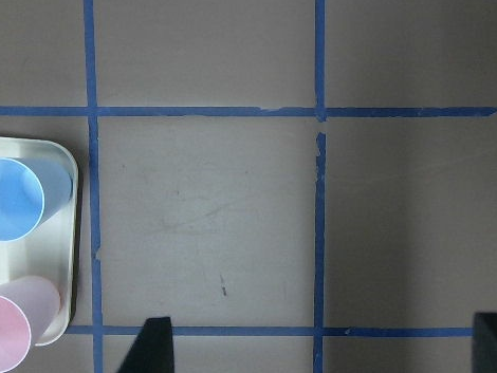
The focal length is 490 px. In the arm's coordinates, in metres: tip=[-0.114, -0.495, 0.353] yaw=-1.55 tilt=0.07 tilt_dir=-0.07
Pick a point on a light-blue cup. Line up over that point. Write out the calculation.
Light-blue cup: at (10, 194)
Going straight down, the gripper lands at: (294, 189)
Gap right in the picture ≈ -0.289 m
Gap up in the picture ≈ 0.005 m
Picture right, in the arm's axes = (cos(yaw), sin(yaw)) = (cos(-1.55), sin(-1.55)) = (0.021, -1.000)
Picture up, in the arm's axes = (-sin(yaw), cos(yaw)) = (1.000, 0.021)
Move = gap right · picture right + gap up · picture up = -0.289 · (0.021, -1.000) + 0.005 · (1.000, 0.021) = (-0.001, 0.289) m
New position = tip + move = (-0.114, -0.495) + (-0.001, 0.289) = (-0.115, -0.206) m
Distance to move = √((-0.001)² + 0.289²) = 0.289 m
Lined up before moving (within 0.02 m)? 0.289 ≥ 0.02, so no
